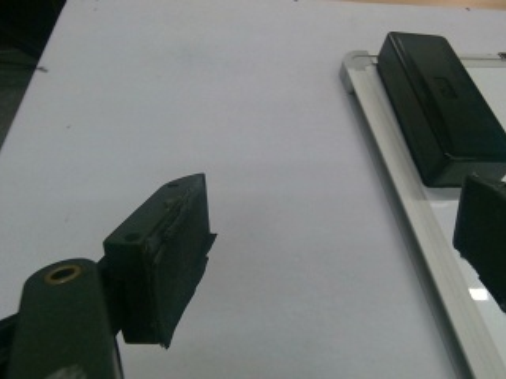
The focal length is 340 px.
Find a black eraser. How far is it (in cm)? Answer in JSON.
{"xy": [459, 142], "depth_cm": 19.5}
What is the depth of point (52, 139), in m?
0.20
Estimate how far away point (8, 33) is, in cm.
103.7
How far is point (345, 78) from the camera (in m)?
0.27
